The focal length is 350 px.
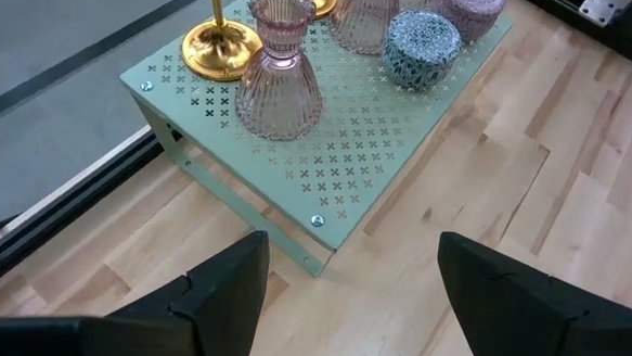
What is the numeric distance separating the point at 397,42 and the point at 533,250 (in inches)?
11.56

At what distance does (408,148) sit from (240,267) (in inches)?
8.77

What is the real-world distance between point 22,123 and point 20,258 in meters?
1.29

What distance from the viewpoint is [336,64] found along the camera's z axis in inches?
12.34

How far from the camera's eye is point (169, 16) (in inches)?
64.26

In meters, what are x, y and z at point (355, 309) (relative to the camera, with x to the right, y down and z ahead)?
(0.039, 0.132, 0.348)

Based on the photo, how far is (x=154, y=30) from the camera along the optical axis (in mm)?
1583

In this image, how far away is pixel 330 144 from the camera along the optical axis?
0.27 meters

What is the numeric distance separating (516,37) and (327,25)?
40.3 centimetres

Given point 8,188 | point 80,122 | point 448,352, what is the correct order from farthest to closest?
point 80,122
point 8,188
point 448,352

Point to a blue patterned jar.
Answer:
(421,49)

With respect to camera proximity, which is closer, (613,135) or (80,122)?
(613,135)

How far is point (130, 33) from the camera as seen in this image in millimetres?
1562

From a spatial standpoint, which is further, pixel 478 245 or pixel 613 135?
pixel 613 135

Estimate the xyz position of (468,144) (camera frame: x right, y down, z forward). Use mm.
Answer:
(201, -43, 456)

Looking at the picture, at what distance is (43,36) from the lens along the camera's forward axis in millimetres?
1505

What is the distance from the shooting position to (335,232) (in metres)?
0.24

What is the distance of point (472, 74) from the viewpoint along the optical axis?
329 mm
